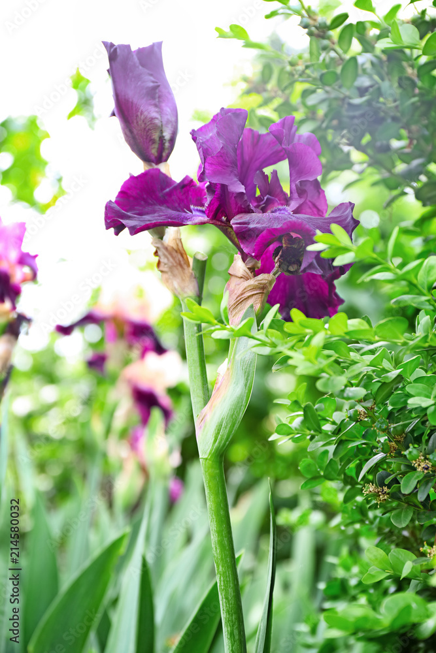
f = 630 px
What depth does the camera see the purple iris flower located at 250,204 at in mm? 307 mm
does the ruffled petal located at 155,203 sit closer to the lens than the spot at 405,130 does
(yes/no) Yes
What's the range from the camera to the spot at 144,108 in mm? 327 mm
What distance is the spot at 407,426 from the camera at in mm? 305 mm
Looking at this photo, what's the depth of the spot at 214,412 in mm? 295 mm
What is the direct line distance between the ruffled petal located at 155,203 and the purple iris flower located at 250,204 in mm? 47 mm
